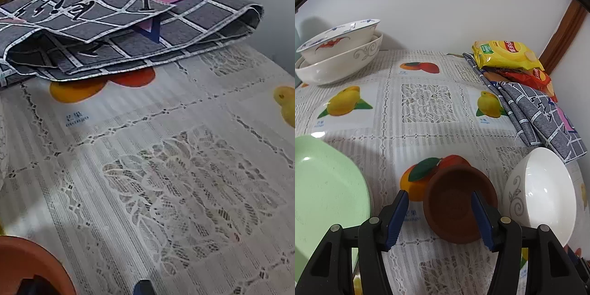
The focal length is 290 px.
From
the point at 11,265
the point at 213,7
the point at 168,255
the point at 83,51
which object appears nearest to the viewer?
the point at 11,265

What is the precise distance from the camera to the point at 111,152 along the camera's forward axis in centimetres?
17.5

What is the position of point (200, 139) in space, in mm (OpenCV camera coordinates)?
(33, -6, 180)

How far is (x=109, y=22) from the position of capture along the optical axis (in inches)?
9.48

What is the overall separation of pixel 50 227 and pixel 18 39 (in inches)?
4.67

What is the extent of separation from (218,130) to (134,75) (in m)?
0.084

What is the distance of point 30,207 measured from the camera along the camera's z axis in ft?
0.485

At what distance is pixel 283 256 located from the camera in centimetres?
12.5

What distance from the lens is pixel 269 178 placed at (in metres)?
0.157

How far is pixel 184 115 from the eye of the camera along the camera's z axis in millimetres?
197

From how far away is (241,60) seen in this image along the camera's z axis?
9.88 inches

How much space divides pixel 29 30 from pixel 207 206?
15.3 cm

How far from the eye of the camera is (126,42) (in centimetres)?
23.5

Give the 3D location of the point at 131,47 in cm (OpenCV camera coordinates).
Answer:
(-1.0, -8.4, 23.1)

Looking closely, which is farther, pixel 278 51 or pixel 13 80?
pixel 278 51

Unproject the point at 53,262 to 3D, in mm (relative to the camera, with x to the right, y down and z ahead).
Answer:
(-34, 43, 97)

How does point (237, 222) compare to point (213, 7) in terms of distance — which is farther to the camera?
point (213, 7)

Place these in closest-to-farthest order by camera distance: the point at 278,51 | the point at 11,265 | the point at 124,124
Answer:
the point at 11,265 → the point at 124,124 → the point at 278,51

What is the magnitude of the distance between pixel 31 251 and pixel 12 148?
10.0 centimetres

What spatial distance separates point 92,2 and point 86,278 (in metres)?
0.272

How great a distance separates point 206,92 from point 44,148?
0.404 ft

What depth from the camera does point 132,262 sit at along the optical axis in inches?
4.98

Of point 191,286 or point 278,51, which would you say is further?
point 278,51
